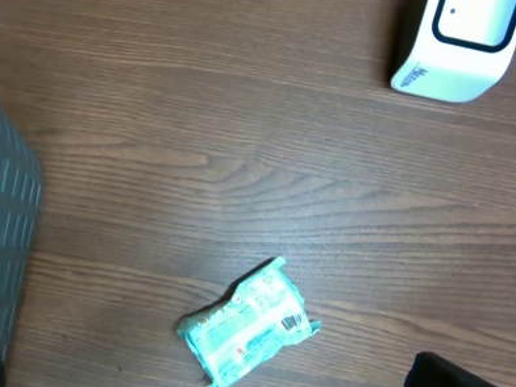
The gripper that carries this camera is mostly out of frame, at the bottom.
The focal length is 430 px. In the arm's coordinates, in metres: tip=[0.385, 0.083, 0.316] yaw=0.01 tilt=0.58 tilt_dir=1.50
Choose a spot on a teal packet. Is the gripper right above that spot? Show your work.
Teal packet: at (234, 335)
Spot straight below the gripper: (184, 294)
Offset right in the picture ≈ 0.046 m
Offset up in the picture ≈ -0.034 m
Picture right, in the arm's axes = (cos(yaw), sin(yaw)) = (cos(0.01), sin(0.01)) = (1.000, 0.010)
Picture up, in the arm's axes = (-sin(yaw), cos(yaw)) = (-0.010, 1.000)
Move = offset right × picture right + offset up × picture up = 0.046 × (1.000, 0.010) + (-0.034) × (-0.010, 1.000) = (0.046, -0.034) m
New position = tip + move = (0.385, 0.083) + (0.046, -0.034) = (0.431, 0.049) m
Length of the move = √(0.046² + (-0.034)²) = 0.057 m
Lined up (within 0.02 m)? 0.057 ≥ 0.02, so no
